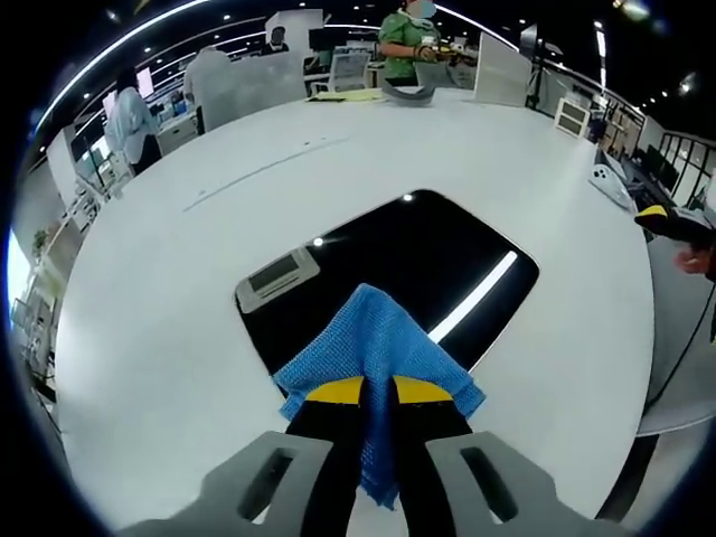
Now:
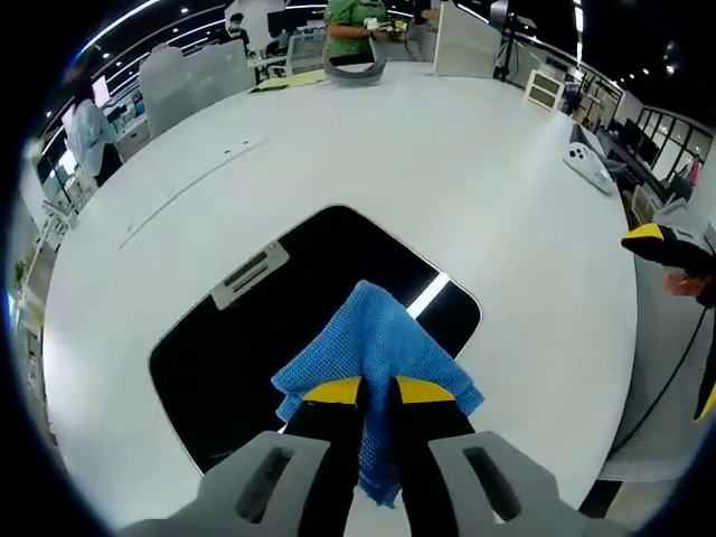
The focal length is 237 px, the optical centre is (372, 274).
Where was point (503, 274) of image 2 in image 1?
[547, 252]
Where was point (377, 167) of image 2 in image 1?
[444, 170]
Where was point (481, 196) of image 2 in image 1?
[525, 199]
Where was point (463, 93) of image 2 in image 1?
[500, 119]
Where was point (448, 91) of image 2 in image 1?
[487, 117]
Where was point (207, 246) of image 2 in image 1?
[302, 210]
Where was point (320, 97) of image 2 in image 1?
[379, 113]
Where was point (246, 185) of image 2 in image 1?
[332, 170]
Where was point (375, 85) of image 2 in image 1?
[426, 107]
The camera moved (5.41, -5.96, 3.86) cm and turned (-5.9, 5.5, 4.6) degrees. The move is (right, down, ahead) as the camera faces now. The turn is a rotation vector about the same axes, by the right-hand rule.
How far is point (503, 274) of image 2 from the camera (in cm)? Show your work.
In image 1: (547, 252)
Lens distortion: too large to triangulate
Depth by eye: about 17.8 cm
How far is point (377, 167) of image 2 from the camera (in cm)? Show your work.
In image 1: (444, 170)
Lens distortion: too large to triangulate
Depth by eye: about 25.0 cm
